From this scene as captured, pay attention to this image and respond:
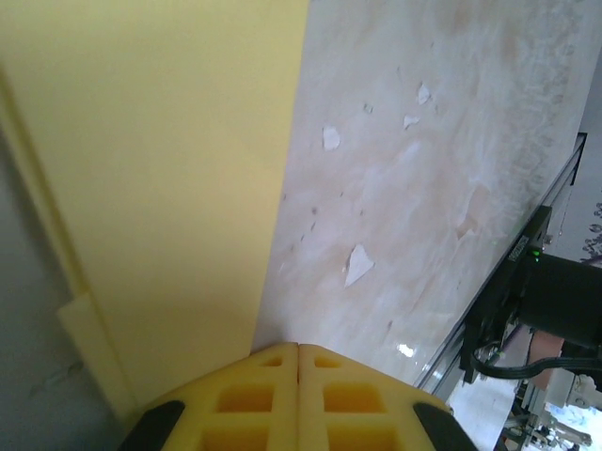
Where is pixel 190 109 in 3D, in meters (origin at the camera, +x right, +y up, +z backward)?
(-0.016, 0.018, -0.057)

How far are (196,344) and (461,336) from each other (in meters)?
0.227

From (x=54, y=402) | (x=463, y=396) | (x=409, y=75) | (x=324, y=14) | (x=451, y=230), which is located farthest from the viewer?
(x=463, y=396)

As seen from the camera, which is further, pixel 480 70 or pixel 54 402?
pixel 480 70

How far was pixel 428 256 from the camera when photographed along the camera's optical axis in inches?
6.13

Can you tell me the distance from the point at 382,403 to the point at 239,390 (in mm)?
27

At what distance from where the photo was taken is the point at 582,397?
1.056 metres

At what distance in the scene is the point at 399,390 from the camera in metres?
0.069

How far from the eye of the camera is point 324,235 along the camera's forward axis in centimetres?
9.5

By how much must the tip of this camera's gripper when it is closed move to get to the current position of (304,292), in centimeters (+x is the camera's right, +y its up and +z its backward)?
(0.2, 1.8, -0.1)

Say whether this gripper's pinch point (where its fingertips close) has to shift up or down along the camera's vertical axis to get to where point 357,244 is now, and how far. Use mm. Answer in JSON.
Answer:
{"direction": "up", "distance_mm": 30}

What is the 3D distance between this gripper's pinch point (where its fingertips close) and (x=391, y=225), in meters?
0.055

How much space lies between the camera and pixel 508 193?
23.9 centimetres

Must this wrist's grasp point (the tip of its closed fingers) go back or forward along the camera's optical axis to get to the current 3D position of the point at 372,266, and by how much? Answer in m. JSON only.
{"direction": "forward", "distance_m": 0.025}

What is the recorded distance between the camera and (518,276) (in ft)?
0.940

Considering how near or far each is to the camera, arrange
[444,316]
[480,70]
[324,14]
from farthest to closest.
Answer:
[444,316] > [480,70] > [324,14]

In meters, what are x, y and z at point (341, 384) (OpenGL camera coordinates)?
(0.009, -0.031, -0.072)

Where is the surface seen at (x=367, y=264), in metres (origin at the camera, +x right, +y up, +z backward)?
(0.023, -0.011, -0.116)

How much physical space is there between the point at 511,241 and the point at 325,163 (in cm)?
26.2

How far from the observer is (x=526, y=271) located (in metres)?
0.288

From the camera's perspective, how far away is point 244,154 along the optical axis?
0.067 metres

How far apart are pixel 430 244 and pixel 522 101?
0.388ft

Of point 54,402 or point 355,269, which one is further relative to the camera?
point 355,269

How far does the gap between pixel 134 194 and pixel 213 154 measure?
15 millimetres

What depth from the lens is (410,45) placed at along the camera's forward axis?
102 millimetres

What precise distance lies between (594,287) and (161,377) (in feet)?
1.019

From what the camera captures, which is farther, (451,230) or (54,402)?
(451,230)
